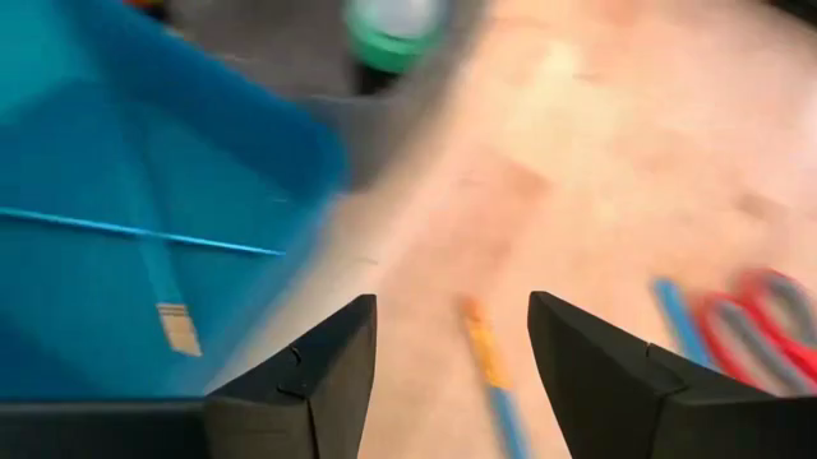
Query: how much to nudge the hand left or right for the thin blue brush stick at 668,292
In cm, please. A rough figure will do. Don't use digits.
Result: right by thirteen centimetres
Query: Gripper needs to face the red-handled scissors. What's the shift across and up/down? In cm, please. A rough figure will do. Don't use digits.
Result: right by eighteen centimetres; down by eight centimetres
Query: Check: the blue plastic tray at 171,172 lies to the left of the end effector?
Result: yes
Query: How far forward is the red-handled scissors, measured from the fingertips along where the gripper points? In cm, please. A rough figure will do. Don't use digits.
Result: eight centimetres
